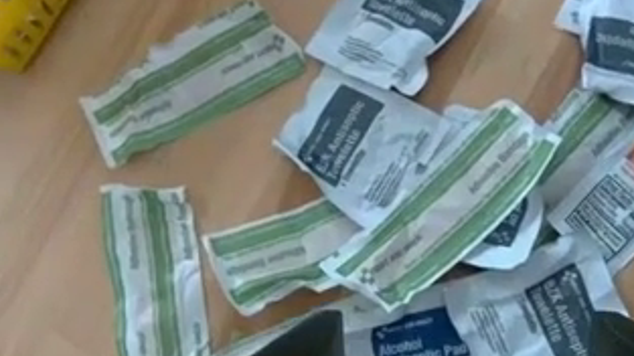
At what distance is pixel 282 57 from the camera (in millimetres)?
259

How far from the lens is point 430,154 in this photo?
9.17 inches

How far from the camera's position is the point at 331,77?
25.3cm

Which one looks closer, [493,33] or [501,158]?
[501,158]

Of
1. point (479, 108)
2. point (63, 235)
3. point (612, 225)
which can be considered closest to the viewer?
point (612, 225)

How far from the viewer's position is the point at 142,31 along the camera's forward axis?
0.28 metres

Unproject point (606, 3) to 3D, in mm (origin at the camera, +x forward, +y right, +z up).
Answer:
(234, 106, 65)

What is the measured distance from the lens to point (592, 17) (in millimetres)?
233

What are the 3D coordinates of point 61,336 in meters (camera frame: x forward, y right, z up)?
(0.248, -0.092, -0.058)

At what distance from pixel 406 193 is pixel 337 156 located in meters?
0.03

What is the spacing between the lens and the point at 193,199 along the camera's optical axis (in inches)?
9.95

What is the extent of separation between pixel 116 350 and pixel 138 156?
0.239 ft

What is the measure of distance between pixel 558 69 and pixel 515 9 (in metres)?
0.03

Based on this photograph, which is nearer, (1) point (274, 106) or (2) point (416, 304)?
(2) point (416, 304)

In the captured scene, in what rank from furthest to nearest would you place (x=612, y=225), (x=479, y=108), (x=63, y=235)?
(x=63, y=235) → (x=479, y=108) → (x=612, y=225)

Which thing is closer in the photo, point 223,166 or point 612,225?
point 612,225

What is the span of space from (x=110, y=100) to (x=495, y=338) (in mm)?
172

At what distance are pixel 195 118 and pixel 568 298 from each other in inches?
6.01

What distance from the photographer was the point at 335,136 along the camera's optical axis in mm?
245

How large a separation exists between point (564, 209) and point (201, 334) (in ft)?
0.44

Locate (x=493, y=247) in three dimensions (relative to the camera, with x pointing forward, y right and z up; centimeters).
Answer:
(21.5, 6.0, -2.3)

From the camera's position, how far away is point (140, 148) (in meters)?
0.26

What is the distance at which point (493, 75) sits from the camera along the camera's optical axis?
9.50 inches
